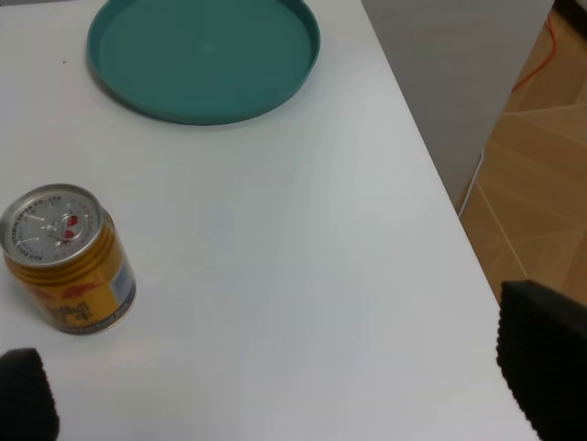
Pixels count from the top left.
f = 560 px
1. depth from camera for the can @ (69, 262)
313 mm
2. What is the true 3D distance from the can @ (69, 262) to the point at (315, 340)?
162 mm
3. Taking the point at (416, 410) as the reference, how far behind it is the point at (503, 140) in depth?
1223 mm
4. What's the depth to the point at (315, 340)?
374 mm
